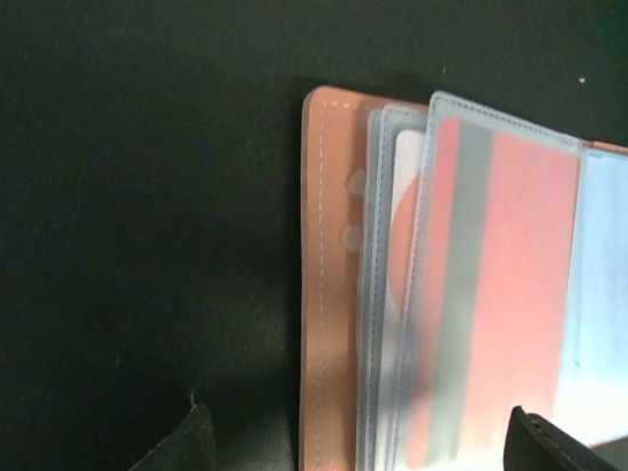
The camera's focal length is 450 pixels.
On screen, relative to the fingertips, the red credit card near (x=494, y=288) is higher.
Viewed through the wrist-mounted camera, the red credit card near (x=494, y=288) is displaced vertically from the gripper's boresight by 1.7 cm up.
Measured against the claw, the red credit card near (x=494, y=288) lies right.
